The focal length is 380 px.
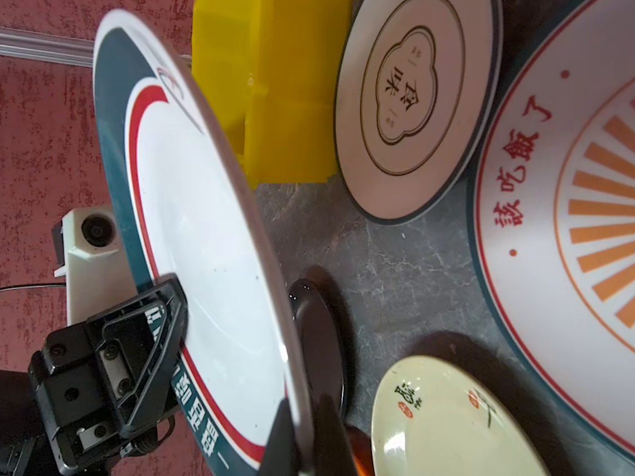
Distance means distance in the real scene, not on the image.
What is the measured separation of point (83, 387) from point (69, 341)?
2.6cm

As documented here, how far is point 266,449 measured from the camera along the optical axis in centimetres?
7.8

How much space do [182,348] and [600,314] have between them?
199 millimetres

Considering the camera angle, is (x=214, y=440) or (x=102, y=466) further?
(x=102, y=466)

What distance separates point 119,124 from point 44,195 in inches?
24.60

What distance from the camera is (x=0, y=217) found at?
24.14 inches

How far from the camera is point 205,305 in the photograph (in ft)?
0.56

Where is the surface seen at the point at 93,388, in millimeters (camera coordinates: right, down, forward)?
(-128, 79, 214)

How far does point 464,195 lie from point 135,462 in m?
0.73

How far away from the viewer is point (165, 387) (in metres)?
0.20

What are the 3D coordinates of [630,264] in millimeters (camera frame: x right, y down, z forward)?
(125, 9, 158)

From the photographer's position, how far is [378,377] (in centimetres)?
32.7

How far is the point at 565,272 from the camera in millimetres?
180

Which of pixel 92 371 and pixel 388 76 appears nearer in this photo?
pixel 92 371

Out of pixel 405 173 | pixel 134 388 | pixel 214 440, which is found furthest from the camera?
pixel 405 173

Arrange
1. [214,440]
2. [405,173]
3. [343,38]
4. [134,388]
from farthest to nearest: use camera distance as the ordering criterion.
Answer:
[343,38]
[405,173]
[134,388]
[214,440]

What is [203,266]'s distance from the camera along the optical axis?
0.16m

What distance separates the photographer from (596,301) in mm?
170

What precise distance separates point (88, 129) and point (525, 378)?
768 mm

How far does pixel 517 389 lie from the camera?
0.21m

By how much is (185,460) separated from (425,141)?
73.1 centimetres

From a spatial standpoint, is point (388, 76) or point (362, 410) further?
point (362, 410)

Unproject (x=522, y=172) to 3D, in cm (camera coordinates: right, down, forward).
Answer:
(10.3, -3.2, 19.2)
